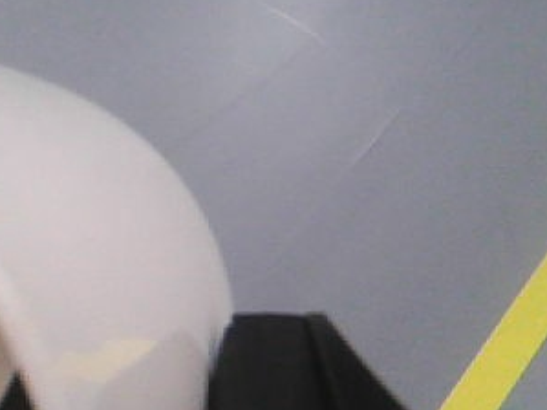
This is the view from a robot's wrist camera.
> How far is point <235, 341> from me, looking through this camera (inches)? Reply in plain English.
About 4.3 in.
> How far off is point <28, 182> from whoever took this picture (inches)? Reply in plain English.
Close to 3.7 in.
> Range to point <90, 268> (inches)? Reply in plain English.
I'd say 3.7 in.
